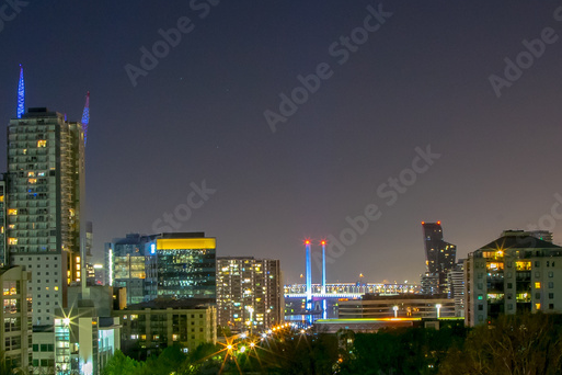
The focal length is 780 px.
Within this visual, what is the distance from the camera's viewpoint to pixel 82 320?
63.6 metres

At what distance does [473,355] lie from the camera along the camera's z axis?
3400 centimetres

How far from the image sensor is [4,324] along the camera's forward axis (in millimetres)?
55343

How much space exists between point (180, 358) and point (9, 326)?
16183 millimetres

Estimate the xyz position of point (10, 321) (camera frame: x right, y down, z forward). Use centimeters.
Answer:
(-2022, 1002, 5674)

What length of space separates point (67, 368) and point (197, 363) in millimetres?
13949

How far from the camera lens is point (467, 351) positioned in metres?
36.0

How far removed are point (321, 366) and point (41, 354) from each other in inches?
1293

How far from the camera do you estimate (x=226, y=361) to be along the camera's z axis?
71517 millimetres

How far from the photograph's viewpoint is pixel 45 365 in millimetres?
59448

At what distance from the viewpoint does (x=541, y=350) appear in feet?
115

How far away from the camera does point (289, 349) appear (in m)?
40.6

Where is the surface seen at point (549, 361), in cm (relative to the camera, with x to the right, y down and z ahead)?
(1148, 745, 3327)

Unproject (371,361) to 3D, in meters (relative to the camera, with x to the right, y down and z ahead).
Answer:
(4.57, 8.77, 38.84)

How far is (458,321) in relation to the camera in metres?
72.5

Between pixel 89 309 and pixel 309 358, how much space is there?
3886cm
